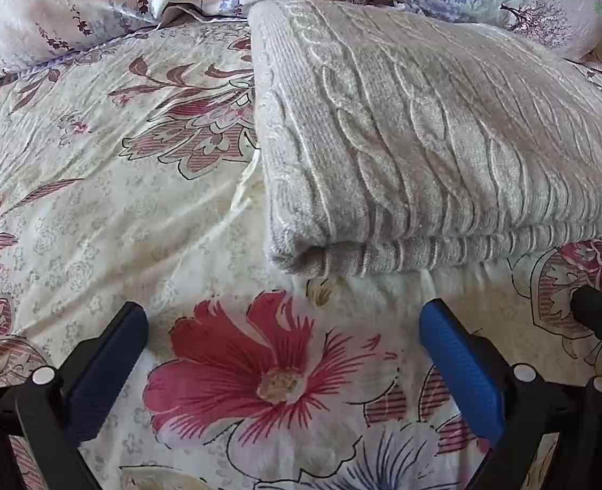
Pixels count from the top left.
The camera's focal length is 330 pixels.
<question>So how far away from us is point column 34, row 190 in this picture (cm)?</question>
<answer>13.9 centimeters</answer>
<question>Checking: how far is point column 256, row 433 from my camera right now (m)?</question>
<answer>0.092 meters</answer>
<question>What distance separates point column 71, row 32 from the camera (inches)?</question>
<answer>8.0 inches</answer>
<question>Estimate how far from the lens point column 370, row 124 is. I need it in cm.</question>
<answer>10.6 centimeters</answer>
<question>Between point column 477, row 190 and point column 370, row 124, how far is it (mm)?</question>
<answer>46 millimeters</answer>
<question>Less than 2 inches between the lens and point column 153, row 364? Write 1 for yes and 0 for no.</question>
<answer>0</answer>
